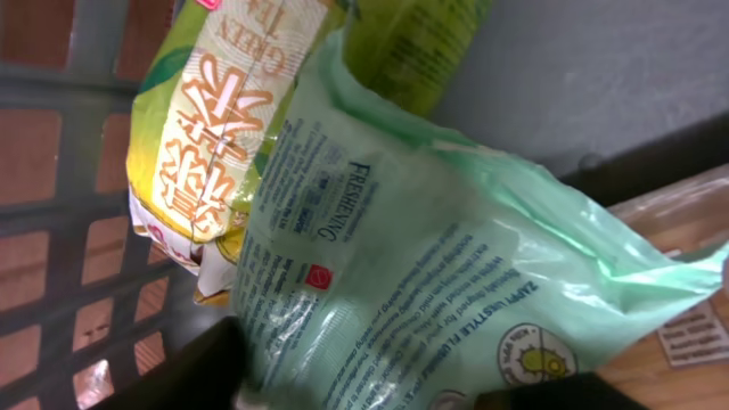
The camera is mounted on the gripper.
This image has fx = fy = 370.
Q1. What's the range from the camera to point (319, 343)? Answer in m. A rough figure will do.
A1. 0.08

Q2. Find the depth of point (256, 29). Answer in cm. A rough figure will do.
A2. 8

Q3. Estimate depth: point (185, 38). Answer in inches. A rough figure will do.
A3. 4

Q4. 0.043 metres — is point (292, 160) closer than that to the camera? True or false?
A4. False

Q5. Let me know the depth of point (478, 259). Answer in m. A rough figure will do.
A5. 0.06

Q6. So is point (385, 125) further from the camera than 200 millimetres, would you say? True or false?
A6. False

